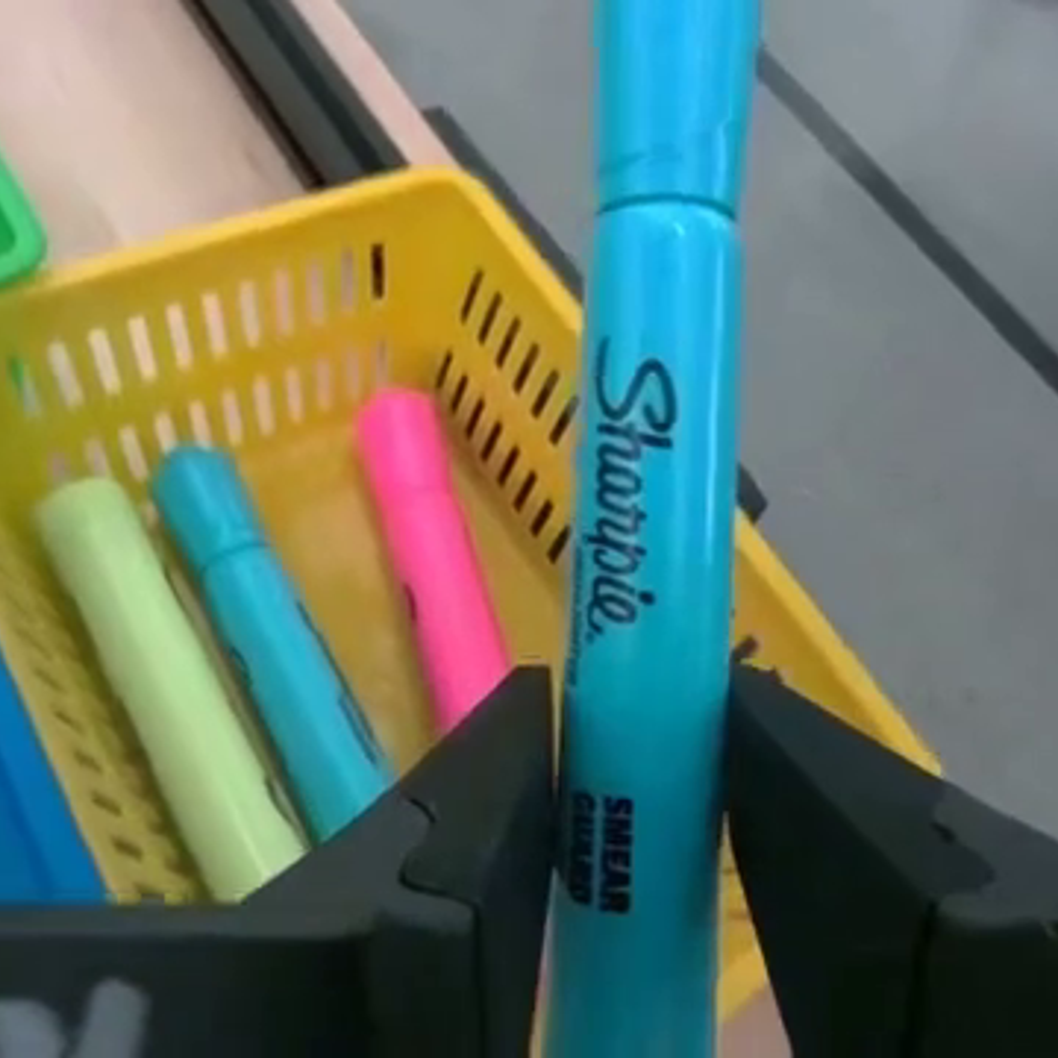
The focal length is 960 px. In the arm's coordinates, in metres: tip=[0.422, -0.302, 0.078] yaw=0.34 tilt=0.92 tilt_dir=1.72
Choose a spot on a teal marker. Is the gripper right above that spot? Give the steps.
Teal marker: at (650, 442)
Where the gripper would land: (637, 698)
Error right in the picture ~ -0.008 m
Error up in the picture ~ 0.014 m
Picture right, in the arm's axes = (cos(yaw), sin(yaw)) = (cos(0.34), sin(0.34)) = (0.943, 0.333)
Picture up, in the arm's axes = (-sin(yaw), cos(yaw)) = (-0.333, 0.943)
Move = error right * picture right + error up * picture up = -0.008 * (0.943, 0.333) + 0.014 * (-0.333, 0.943) = (-0.012, 0.011) m
New position = tip + move = (0.422, -0.302) + (-0.012, 0.011) = (0.410, -0.291) m
Distance to move = sqrt((-0.012)**2 + 0.011**2) = 0.016 m
Lined up (within 0.02 m)? 0.016 < 0.02, so yes
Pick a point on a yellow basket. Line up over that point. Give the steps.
Yellow basket: at (480, 324)
Where the gripper would land: (637, 698)
Error right in the picture ~ -0.012 m
Error up in the picture ~ 0.100 m
Picture right, in the arm's axes = (cos(yaw), sin(yaw)) = (cos(0.34), sin(0.34)) = (0.943, 0.333)
Picture up, in the arm's axes = (-sin(yaw), cos(yaw)) = (-0.333, 0.943)
Move = error right * picture right + error up * picture up = -0.012 * (0.943, 0.333) + 0.100 * (-0.333, 0.943) = (-0.045, 0.090) m
New position = tip + move = (0.422, -0.302) + (-0.045, 0.090) = (0.377, -0.212) m
Distance to move = sqrt((-0.045)**2 + 0.090**2) = 0.101 m
Already lined up (within 0.02 m)? 0.101 >= 0.02, so no
